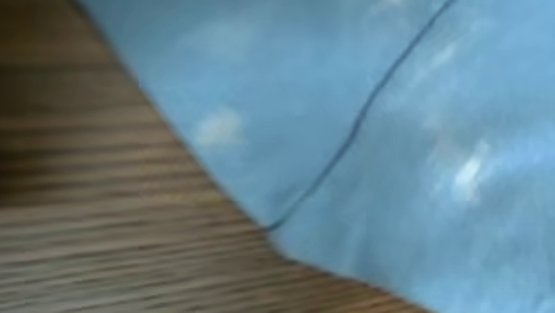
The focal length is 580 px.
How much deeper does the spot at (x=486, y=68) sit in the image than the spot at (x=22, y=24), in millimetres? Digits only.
43
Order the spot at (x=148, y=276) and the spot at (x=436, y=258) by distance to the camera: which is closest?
spot at (x=148, y=276)
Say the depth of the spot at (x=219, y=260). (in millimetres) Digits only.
147
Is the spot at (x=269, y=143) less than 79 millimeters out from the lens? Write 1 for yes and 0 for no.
0
